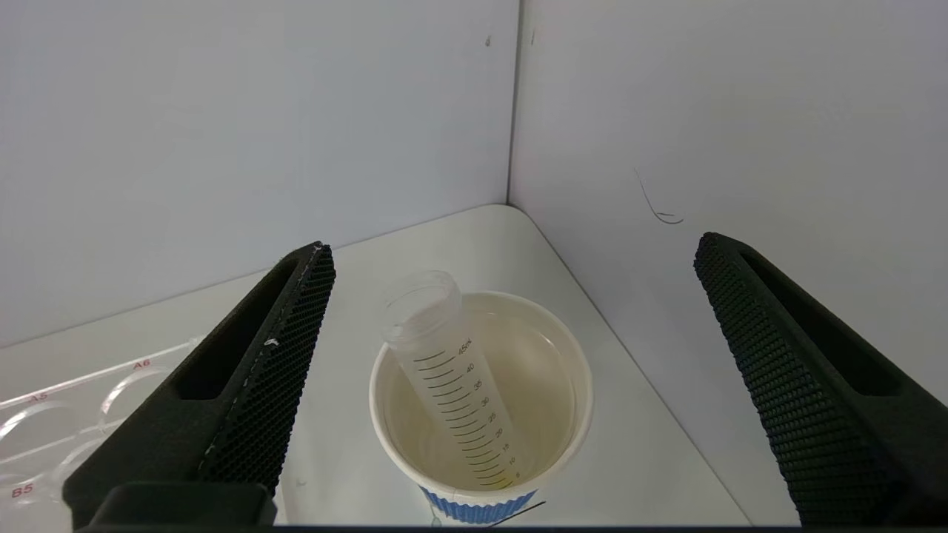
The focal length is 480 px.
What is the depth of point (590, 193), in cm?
25.8
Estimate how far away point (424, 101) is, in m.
0.280
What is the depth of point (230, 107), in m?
0.237
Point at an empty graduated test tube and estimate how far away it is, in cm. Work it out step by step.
Location: (451, 370)
Opposite edges: (418, 396), (489, 368)
Apparent span = sqrt((489 - 418)^2 + (396 - 368)^2) = 76 px
True span ≈ 2.8 cm
Distance from the camera = focal length * true span / apparent span = 480 * 2.8 / 76 = 17.7 cm
